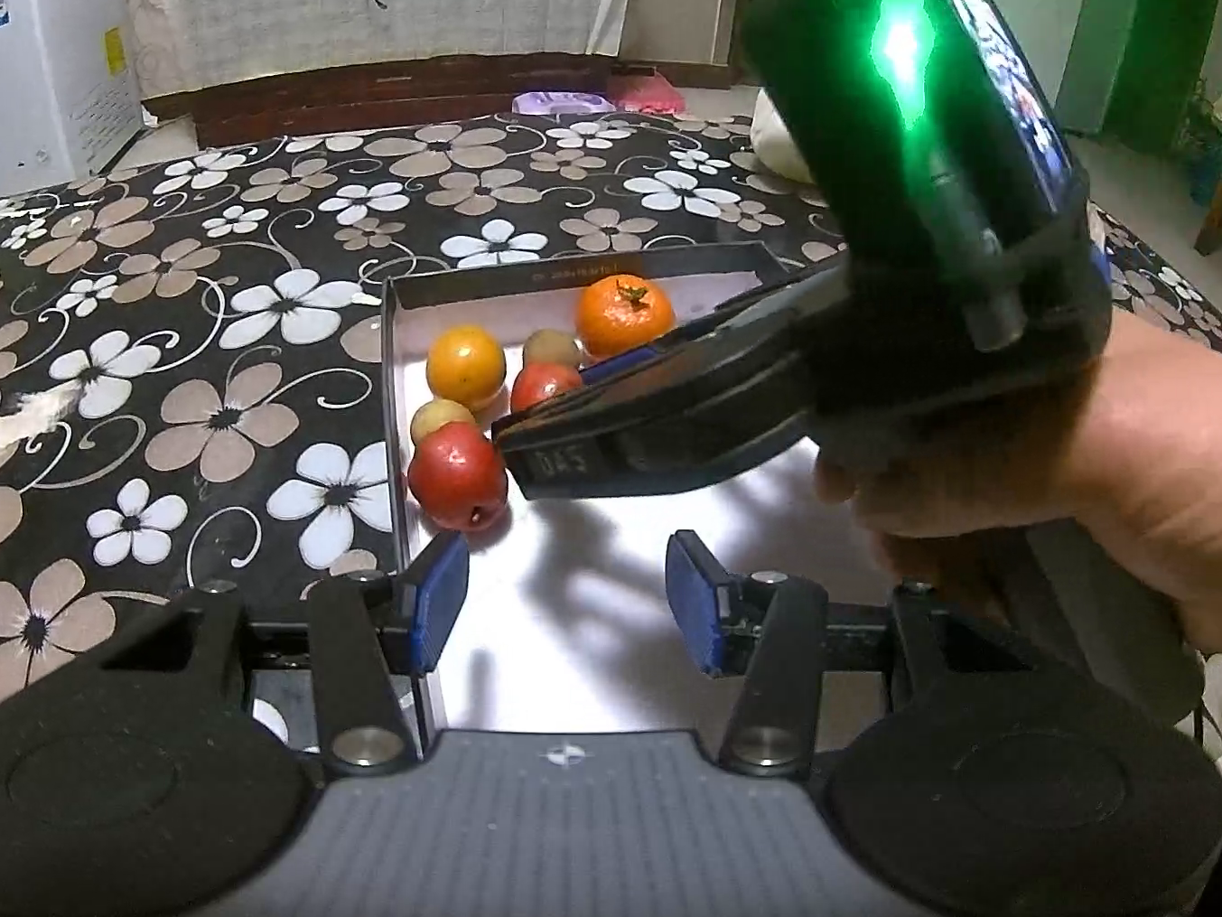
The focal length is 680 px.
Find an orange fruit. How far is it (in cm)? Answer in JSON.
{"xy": [622, 312], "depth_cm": 27.1}
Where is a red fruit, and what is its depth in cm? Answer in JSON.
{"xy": [457, 471], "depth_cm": 21.1}
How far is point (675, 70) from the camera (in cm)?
209.5
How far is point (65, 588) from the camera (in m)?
0.193
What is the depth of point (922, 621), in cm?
8.2
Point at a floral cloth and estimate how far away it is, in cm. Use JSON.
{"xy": [116, 389], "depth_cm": 27.2}
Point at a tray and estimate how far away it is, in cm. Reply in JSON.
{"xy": [567, 639], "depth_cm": 20.1}
